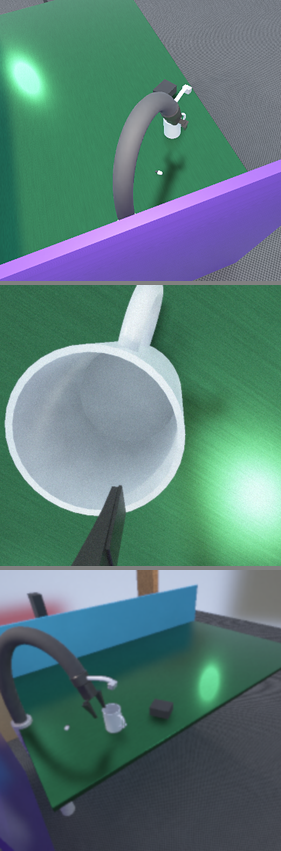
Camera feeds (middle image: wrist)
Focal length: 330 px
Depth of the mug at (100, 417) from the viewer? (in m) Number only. 0.246
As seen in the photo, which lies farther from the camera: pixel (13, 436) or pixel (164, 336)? pixel (164, 336)
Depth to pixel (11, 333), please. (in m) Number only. 0.241
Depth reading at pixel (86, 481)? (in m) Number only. 0.177
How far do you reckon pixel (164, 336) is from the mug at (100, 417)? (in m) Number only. 0.075
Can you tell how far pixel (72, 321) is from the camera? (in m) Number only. 0.234
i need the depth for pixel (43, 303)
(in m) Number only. 0.233
